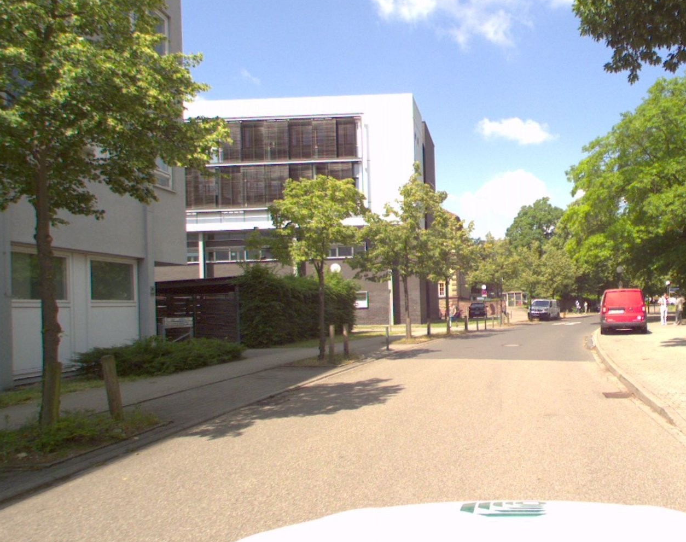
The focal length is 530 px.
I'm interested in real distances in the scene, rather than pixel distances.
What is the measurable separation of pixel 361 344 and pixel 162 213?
776cm

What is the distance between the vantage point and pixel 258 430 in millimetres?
7473

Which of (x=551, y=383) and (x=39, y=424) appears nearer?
(x=39, y=424)

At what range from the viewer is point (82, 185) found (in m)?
8.90

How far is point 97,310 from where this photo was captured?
1625cm

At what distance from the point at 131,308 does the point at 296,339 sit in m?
7.49

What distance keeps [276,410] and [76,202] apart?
4.00 meters

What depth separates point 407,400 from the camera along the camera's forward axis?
836 cm

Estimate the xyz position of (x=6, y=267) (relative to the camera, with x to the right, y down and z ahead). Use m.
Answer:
(-6.60, -0.01, 13.49)

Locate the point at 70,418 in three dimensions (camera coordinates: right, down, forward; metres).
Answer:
(-3.02, 1.73, 7.31)

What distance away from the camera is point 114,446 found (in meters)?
7.19

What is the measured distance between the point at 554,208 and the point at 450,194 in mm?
57638

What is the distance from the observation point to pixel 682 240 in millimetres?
27388

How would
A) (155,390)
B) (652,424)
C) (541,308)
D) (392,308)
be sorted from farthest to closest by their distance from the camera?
(541,308)
(392,308)
(155,390)
(652,424)

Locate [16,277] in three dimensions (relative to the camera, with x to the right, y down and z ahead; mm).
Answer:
(-6799, 210, 14258)

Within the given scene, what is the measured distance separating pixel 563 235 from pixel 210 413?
7185 cm

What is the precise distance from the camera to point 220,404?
9791 millimetres

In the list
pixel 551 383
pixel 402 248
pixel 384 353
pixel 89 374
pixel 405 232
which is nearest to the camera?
pixel 551 383

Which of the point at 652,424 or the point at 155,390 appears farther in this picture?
the point at 155,390

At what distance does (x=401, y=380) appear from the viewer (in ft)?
35.2

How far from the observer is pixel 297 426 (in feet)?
24.5

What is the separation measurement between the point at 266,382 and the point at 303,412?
3.94 m

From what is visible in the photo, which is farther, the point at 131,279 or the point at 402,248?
the point at 402,248
